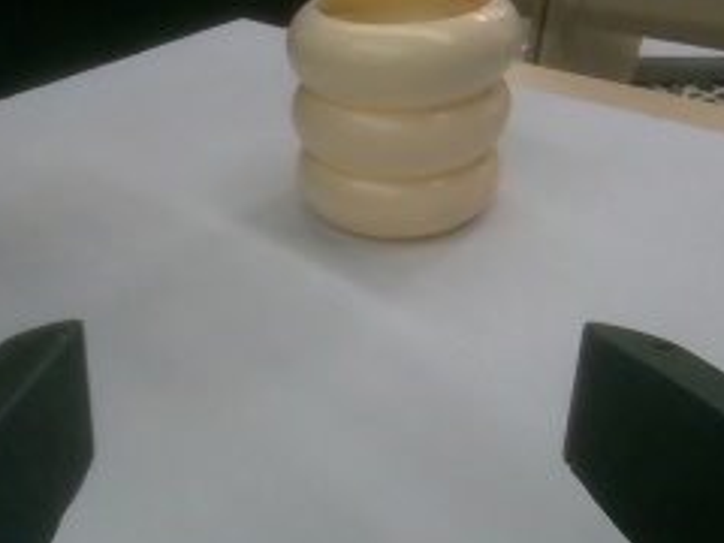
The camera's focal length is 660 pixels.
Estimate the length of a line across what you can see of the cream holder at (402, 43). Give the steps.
Actual size ≈ 9.5 cm
Edge pixels: (294, 107), (508, 107)
Size in the image = 508 - 294 = 214 px
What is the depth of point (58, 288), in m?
0.308
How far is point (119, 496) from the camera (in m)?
0.215
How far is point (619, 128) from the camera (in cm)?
39.4
